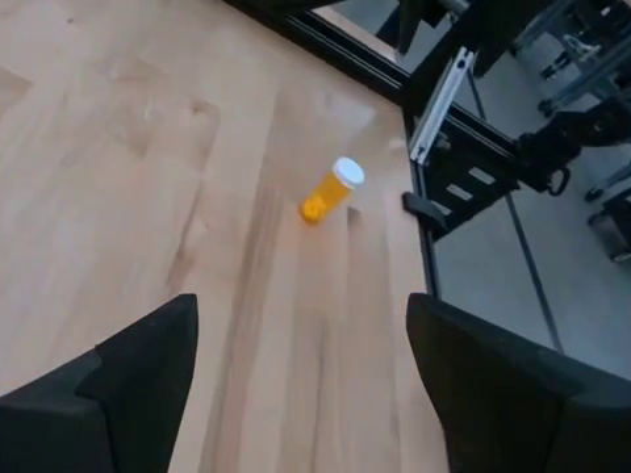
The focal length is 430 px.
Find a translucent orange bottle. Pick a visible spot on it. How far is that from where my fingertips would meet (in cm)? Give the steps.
Where the fingertips would meet: at (305, 315), depth ≈ 11.0 cm
Translucent orange bottle: at (343, 178), depth ≈ 33.0 cm
Ahead = object depth - fingertip depth = 33.0 - 11.0 = 22.0 cm
Right of the fingertips ≈ 5.0 cm
Down from the fingertips ≈ -6.8 cm
Distance = √(ahead² + right² + down²) = √(22.0² + 5.0² + (-6.8)²) = 23.6 cm
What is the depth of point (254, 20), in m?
0.528
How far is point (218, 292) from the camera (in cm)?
29.0
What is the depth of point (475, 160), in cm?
64.1
